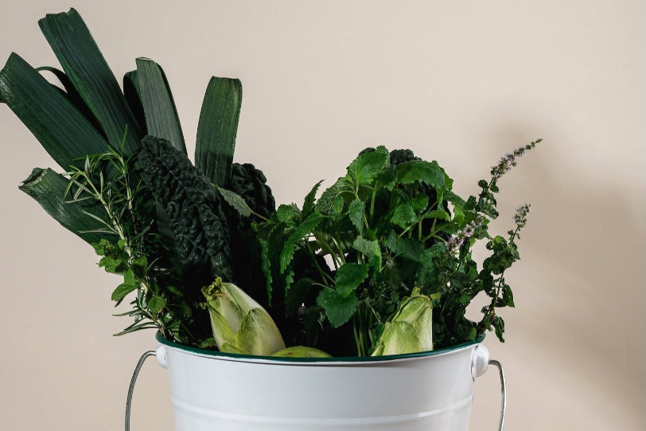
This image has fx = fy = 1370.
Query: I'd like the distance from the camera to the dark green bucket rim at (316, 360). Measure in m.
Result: Close to 1.007 meters.
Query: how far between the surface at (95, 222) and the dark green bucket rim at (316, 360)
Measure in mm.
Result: approx 243 millimeters
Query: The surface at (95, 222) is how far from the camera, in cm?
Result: The camera is 112.7 centimeters from the surface at (95, 222).
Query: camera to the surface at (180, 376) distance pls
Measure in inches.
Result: Looks like 42.6 inches.
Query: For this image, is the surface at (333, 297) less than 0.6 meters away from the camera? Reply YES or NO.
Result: NO.
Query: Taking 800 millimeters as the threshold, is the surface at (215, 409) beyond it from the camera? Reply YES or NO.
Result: YES.
